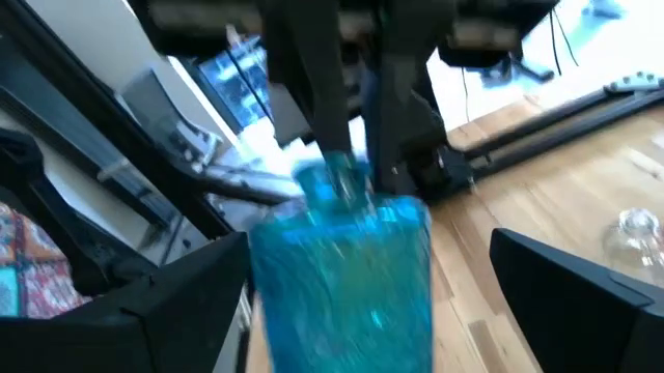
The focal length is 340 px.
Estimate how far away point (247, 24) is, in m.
0.15
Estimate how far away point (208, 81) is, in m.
3.38
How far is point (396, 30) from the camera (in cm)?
13.5
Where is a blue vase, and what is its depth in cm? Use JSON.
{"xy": [339, 242], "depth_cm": 10.0}
